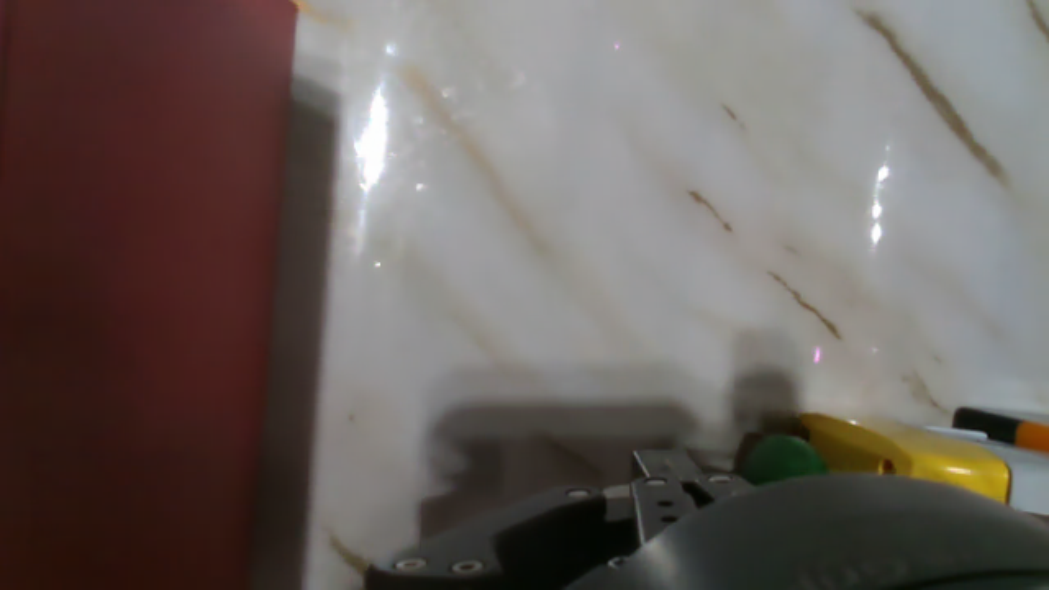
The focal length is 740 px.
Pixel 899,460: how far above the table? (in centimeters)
Approx. 6.5 cm.
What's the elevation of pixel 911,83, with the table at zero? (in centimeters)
Approx. 0.0 cm.
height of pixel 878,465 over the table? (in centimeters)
Approx. 5.8 cm.
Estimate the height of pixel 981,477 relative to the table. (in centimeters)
Approx. 7.3 cm.
